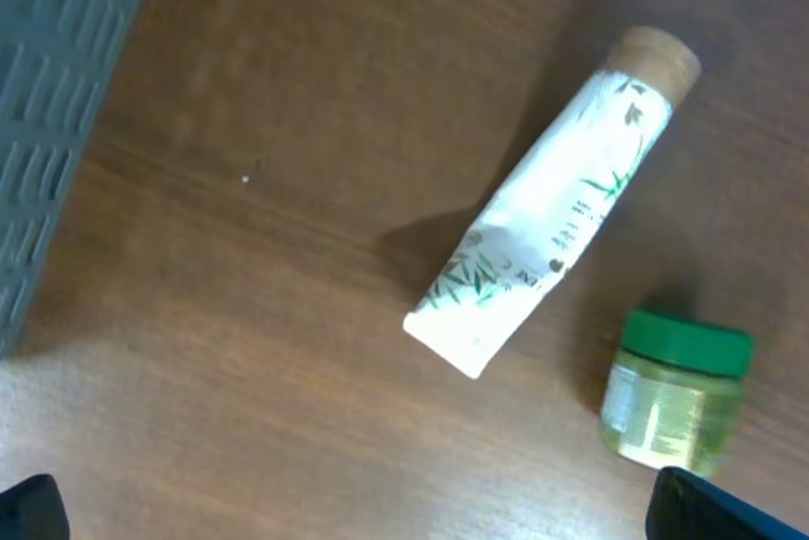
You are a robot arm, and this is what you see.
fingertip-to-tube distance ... 269 mm.
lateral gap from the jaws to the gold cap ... 152 mm right.
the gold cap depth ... 304 mm.
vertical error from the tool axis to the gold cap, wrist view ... 50 mm up.
